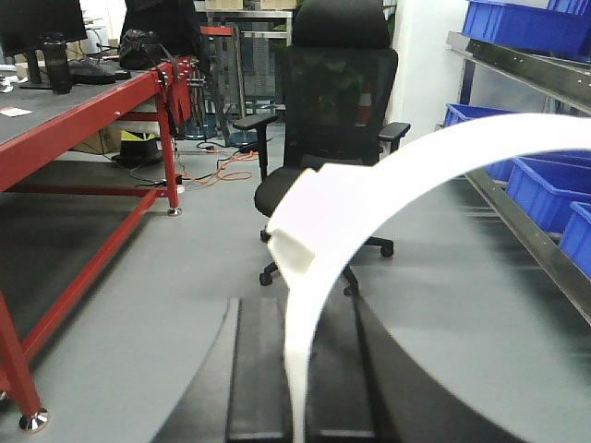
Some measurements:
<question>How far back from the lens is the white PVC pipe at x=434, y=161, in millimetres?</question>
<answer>87 millimetres</answer>
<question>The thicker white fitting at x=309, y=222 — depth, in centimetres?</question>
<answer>9.2 centimetres</answer>
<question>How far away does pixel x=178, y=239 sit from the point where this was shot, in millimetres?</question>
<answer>2322 millimetres</answer>
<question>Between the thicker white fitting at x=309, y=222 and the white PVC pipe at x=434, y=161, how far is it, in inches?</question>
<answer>1.1 inches</answer>
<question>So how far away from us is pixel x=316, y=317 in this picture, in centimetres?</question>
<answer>8.5 centimetres</answer>
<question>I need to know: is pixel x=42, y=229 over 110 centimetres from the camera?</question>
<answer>Yep</answer>
